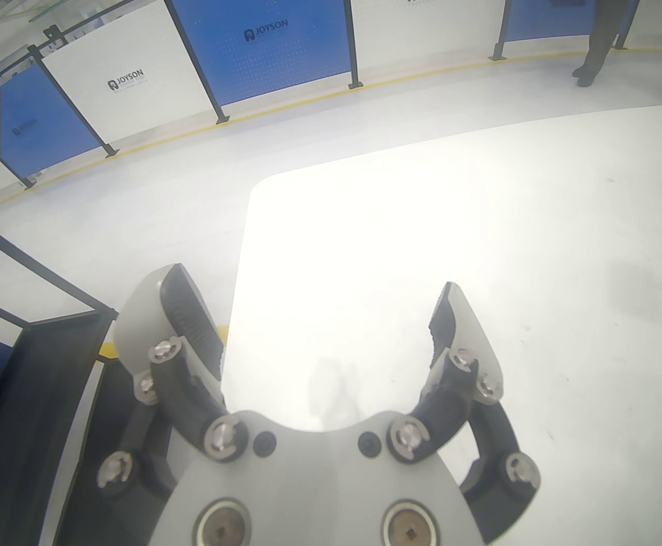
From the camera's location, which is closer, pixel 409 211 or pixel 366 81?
pixel 409 211

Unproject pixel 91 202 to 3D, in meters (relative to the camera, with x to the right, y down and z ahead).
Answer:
(-2.177, -0.667, 2.225)

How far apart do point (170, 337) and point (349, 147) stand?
6.692 feet

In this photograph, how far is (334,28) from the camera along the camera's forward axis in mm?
2165

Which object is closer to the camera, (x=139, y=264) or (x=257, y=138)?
(x=139, y=264)

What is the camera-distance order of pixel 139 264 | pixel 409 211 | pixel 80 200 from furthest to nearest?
1. pixel 80 200
2. pixel 139 264
3. pixel 409 211

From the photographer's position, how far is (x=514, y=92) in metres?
1.90

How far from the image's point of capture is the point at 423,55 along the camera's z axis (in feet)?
8.03

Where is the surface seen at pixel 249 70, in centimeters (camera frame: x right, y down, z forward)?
(-72.0, -202.3, 238.3)

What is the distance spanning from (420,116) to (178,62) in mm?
2326

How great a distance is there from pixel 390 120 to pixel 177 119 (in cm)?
233.3

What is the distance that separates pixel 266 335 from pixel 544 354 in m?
0.27

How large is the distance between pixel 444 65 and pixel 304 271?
11.106ft

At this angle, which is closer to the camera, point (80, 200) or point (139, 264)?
point (139, 264)

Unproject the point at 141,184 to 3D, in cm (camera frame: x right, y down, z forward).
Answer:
(-165.3, -80.8, 220.2)

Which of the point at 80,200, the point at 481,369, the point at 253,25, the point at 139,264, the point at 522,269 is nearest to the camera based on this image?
the point at 481,369

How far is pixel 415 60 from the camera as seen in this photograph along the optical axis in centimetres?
248.0

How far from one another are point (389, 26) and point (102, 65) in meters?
2.81

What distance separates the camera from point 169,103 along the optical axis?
252.2 cm

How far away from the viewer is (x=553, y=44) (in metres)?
2.27

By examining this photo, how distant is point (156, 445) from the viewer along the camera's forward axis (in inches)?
2.71

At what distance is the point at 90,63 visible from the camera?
6.982 feet

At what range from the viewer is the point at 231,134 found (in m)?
2.44
